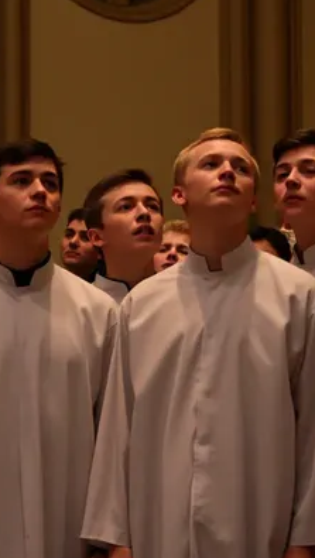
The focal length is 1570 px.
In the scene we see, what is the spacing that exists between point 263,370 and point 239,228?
416mm

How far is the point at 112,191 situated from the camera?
5.48 metres

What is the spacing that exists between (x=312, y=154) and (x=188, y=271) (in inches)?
24.2

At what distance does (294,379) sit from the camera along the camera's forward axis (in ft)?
13.2

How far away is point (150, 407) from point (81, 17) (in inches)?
167

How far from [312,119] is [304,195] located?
3.96 m

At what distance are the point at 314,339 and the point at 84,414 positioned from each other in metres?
0.66

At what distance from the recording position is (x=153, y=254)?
550cm

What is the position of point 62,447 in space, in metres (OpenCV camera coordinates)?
(-0.25, 0.45, 4.18)

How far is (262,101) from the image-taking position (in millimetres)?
8260

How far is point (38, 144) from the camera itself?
4402mm

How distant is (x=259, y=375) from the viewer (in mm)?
4003

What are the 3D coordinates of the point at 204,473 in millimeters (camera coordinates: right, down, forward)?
(117, 489, 3971)

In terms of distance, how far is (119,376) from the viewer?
4146mm

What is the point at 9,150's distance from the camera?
4381 millimetres

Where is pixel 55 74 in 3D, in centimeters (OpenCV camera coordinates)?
(-51, -104, 788)

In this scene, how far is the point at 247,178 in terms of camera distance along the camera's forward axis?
13.9 ft

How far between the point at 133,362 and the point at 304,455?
20.2 inches
